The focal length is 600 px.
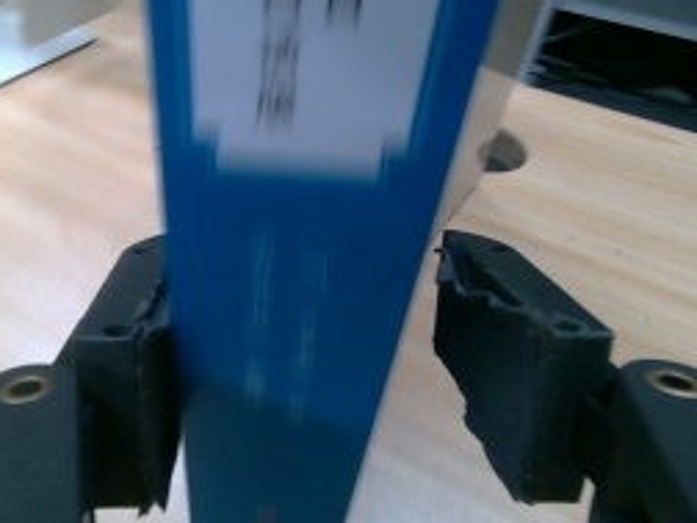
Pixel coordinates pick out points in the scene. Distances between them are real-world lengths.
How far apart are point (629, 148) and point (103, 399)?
321 millimetres

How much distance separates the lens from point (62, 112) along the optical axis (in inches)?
11.05

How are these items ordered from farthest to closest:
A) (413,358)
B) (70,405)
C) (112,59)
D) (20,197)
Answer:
(112,59), (20,197), (413,358), (70,405)

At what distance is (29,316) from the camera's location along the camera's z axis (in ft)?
0.615

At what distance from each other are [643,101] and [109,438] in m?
2.148

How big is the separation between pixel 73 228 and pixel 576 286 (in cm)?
19.4

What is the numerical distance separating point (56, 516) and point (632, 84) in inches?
86.20

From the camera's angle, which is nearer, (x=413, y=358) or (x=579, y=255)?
(x=413, y=358)

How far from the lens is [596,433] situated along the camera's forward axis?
0.246 ft

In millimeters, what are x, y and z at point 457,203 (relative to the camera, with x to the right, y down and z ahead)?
(45, -25, 262)

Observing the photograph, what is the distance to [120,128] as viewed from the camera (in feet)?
0.909

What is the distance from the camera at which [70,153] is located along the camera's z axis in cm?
25.6

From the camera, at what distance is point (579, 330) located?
0.076m

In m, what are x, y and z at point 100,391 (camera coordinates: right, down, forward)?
(-0.029, 0.015, 0.068)

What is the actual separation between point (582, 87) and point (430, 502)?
2031 millimetres

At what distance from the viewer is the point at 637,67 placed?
76.06 inches

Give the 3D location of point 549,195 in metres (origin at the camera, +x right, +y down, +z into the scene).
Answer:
(0.089, -0.030, 0.286)

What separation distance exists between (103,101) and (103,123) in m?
0.023

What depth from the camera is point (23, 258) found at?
206mm

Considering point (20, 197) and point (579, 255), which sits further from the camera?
point (579, 255)

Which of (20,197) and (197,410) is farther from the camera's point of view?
(20,197)

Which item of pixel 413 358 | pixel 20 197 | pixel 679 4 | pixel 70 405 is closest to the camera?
pixel 70 405

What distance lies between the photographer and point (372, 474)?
170mm
